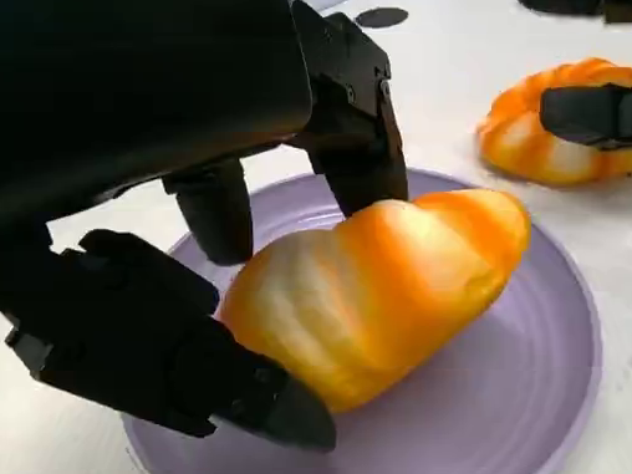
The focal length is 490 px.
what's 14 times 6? 84
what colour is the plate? light purple
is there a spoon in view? no, no spoon visible
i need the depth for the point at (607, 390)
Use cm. 19.0 centimetres
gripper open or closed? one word open
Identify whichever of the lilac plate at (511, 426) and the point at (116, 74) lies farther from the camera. The lilac plate at (511, 426)
